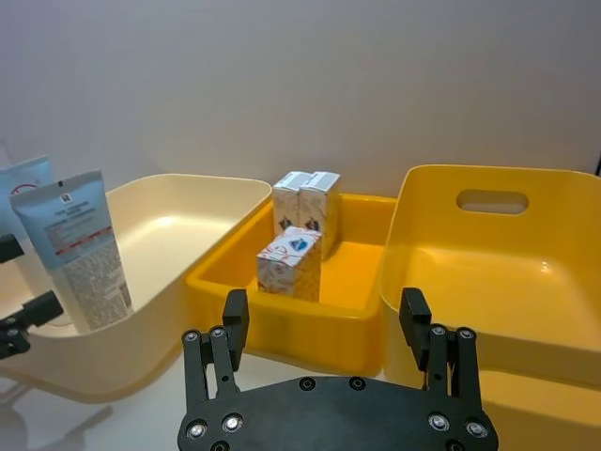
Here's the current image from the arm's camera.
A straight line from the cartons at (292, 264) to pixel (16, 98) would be 66.5 cm long.
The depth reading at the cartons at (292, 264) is 29.8 cm.
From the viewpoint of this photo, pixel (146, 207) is 60.7 cm away.
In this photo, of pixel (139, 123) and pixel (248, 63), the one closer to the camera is pixel (248, 63).
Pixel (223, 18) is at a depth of 46.7 cm.
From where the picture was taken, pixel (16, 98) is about 65.1 cm away.
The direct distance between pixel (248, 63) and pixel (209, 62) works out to 5.9 cm.
